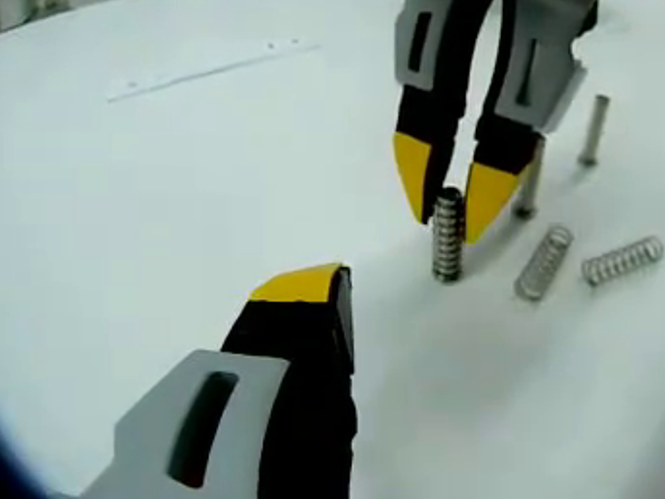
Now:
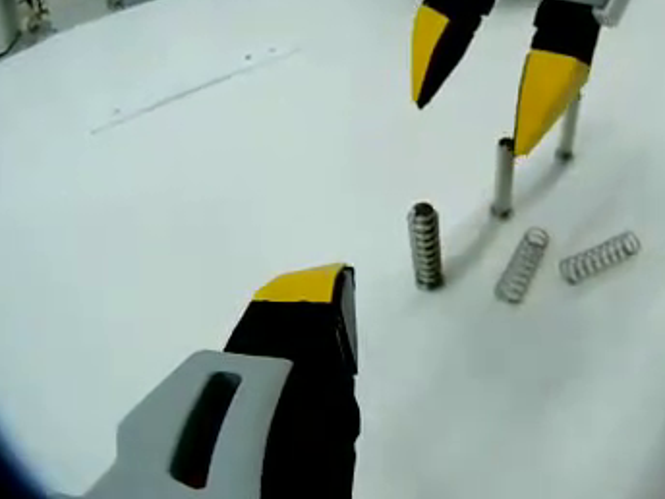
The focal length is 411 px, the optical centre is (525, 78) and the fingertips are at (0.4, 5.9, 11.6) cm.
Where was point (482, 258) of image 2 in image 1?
[502, 254]
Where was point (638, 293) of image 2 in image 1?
[660, 296]
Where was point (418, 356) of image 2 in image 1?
[430, 348]
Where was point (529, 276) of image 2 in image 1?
[550, 274]
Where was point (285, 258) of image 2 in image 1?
[287, 252]
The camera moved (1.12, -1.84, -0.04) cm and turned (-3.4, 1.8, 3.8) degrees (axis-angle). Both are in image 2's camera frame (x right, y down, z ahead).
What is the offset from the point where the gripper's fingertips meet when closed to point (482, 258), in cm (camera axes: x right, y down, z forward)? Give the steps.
Same point in image 1: (502, 254)
Lens distortion: too large to triangulate
Estimated depth ≈ 23.0 cm
Right of the camera ≈ -2.6 cm
Down from the camera ≈ 10.9 cm
From the fingertips = (right, down, depth) − fingertips = (-2.6, 10.9, 23.0) − (0.4, 5.9, 11.6) = (-3.0, 5.0, 11.4) cm
Between the fingers? no
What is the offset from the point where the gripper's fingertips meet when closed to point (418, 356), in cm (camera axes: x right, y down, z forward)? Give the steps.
Same point in image 1: (430, 348)
Lens distortion: too large to triangulate
Estimated depth ≈ 16.3 cm
Right of the camera ≈ -5.3 cm
Down from the camera ≈ 13.7 cm
From the fingertips = (right, down, depth) − fingertips = (-5.3, 13.7, 16.3) − (0.4, 5.9, 11.6) = (-5.7, 7.8, 4.7) cm
Between the fingers? no
